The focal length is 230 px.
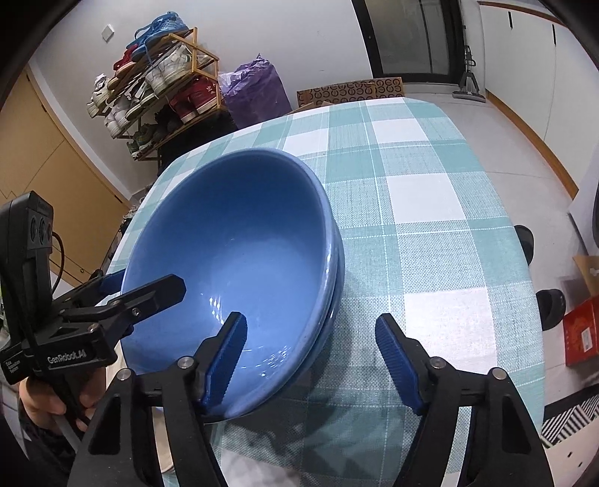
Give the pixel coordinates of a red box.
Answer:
[582, 333]

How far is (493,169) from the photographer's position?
0.726 meters

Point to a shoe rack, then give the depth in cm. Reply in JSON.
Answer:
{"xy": [157, 90], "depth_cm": 60.0}

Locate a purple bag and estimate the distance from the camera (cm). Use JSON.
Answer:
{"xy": [255, 90], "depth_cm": 65.2}

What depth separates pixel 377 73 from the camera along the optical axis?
3.933 feet

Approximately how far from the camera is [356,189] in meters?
0.254

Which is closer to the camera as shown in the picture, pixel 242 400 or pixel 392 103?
pixel 242 400

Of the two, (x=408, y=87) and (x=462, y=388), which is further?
(x=408, y=87)

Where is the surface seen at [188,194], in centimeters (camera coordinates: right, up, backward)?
(-9.9, 5.3, -16.3)

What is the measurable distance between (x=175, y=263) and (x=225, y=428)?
0.155 meters

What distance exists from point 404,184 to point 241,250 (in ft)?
0.622

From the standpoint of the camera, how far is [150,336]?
13.4cm

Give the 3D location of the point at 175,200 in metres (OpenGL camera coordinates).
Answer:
(-0.110, 0.048, -0.161)

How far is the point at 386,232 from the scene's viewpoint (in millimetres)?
213

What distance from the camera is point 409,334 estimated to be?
159 millimetres

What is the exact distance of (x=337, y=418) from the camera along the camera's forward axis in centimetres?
14.3

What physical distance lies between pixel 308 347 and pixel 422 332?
0.120 metres

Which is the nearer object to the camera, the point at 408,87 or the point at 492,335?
the point at 492,335

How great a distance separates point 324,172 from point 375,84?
874mm

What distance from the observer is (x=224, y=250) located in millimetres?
188
